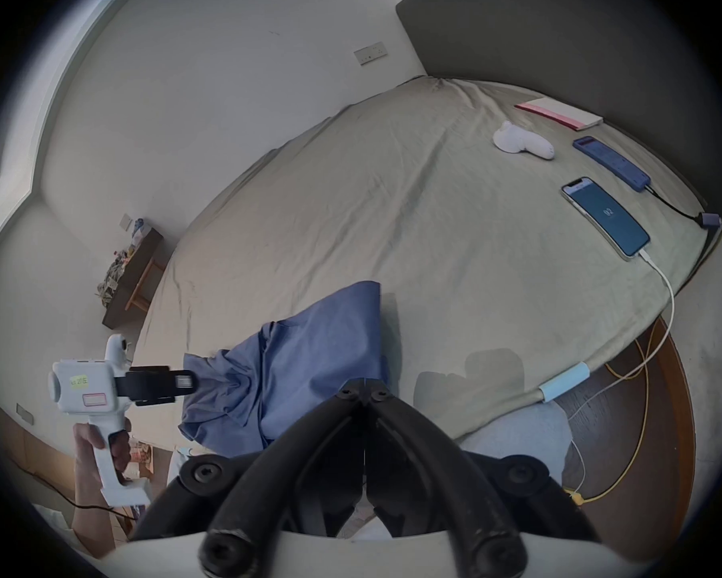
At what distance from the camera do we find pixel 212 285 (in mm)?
552

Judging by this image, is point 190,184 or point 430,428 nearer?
point 430,428

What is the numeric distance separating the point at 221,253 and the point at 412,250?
625 mm

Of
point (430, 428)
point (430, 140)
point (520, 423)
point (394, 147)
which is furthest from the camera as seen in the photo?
point (394, 147)

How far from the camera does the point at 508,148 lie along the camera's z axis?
0.313 meters

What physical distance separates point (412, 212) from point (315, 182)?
35.4 cm

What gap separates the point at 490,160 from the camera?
0.324m

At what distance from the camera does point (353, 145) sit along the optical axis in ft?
2.022

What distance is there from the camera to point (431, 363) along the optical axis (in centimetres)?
21.3

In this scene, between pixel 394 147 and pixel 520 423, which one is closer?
pixel 520 423

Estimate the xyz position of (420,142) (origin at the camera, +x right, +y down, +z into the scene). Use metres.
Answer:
(0.138, -0.343, 0.451)

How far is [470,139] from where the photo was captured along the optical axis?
1.250ft

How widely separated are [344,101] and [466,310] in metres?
1.426

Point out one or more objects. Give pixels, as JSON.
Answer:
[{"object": "blue power strip", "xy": [610, 165]}, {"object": "phone", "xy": [605, 218]}, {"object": "dark headboard", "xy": [562, 39]}, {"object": "small side table", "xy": [131, 275]}, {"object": "book", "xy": [559, 113]}]

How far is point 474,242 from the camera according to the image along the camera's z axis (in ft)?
0.851

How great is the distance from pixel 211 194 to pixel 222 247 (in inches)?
41.42

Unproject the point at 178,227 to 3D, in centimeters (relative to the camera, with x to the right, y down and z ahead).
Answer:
(-149.4, -49.6, 142.8)

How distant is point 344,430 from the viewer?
2.90 inches
